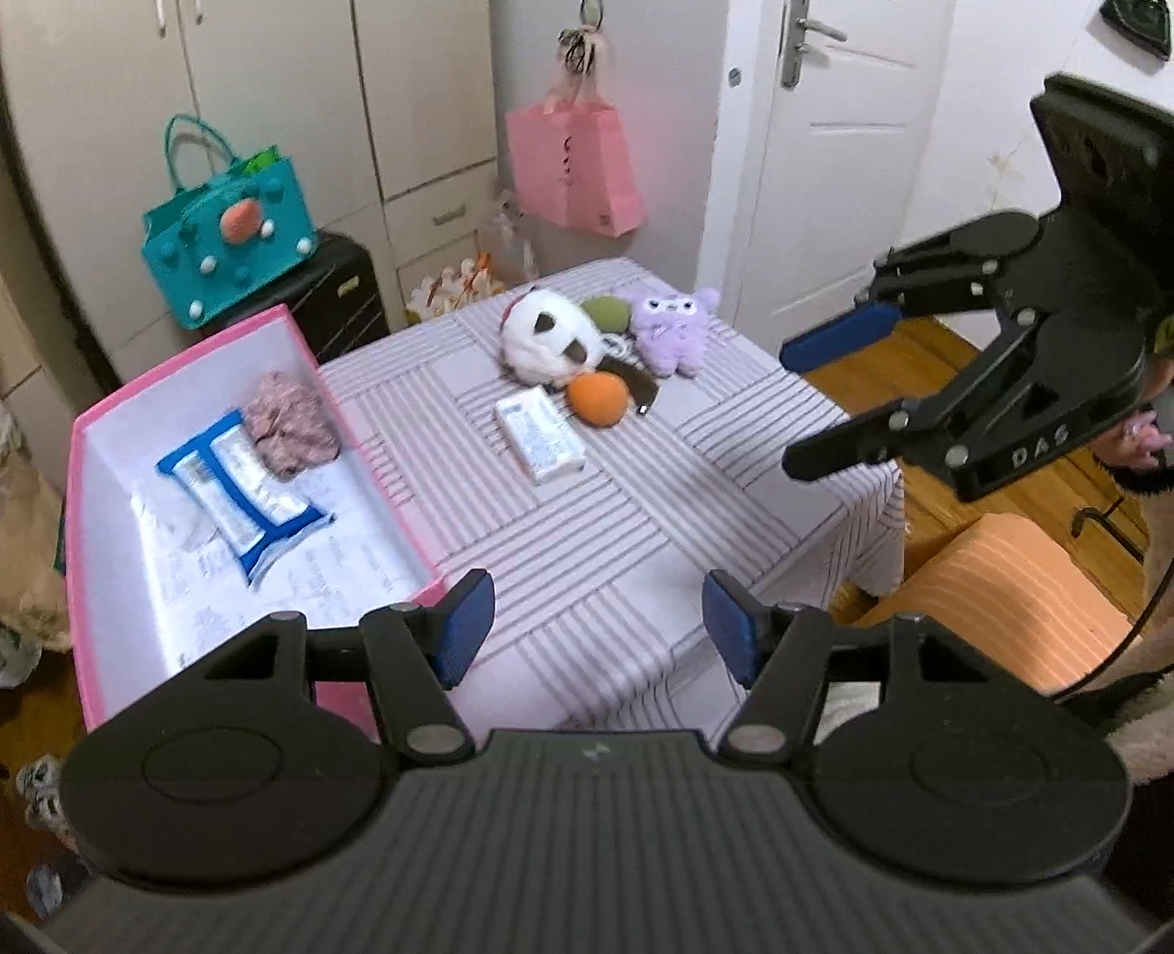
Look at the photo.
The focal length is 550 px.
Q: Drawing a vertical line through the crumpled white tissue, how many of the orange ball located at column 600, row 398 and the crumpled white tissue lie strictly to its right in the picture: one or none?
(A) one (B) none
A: A
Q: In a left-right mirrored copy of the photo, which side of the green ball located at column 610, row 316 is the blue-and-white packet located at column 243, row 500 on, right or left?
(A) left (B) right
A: B
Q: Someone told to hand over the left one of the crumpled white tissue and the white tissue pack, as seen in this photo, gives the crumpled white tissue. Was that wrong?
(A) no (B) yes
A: A
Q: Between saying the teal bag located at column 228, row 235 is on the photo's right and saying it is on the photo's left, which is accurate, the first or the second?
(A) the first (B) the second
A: B
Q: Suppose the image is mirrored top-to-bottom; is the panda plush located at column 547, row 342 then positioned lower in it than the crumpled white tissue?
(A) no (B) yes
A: B
